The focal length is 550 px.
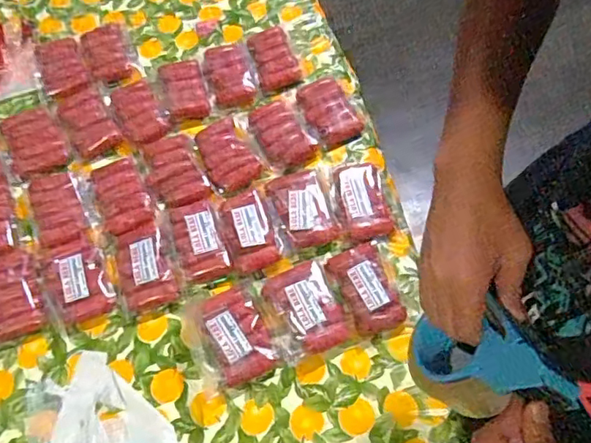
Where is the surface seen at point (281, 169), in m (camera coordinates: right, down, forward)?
(-0.023, -0.084, 0.892)

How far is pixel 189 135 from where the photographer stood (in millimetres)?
933

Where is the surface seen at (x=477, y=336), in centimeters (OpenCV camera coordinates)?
(15.3, 9.7, 45.5)

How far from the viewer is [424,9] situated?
1791 mm

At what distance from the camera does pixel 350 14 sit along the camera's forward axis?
5.819 feet

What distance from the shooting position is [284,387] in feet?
2.451

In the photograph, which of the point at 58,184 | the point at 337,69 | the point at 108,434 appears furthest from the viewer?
the point at 337,69

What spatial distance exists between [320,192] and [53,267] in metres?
0.415

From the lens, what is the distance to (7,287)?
816 millimetres

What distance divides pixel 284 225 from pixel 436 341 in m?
0.365

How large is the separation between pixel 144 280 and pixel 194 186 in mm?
171

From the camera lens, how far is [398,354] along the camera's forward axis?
0.753 metres

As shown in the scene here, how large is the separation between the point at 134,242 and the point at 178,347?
0.579 feet

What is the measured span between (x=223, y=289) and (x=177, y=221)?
130mm

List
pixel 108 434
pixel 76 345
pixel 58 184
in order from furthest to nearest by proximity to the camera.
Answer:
pixel 58 184 → pixel 76 345 → pixel 108 434

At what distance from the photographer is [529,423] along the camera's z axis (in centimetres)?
41.2

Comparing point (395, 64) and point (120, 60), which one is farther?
point (395, 64)

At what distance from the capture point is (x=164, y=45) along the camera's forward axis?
1.047 meters

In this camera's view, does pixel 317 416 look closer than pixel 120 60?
Yes

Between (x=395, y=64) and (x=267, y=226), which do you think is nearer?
(x=267, y=226)

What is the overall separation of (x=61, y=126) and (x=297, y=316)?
0.539 m

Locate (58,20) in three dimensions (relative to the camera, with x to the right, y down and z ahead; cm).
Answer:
(-46.6, -39.5, 108.9)

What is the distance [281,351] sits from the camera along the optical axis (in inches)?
29.36
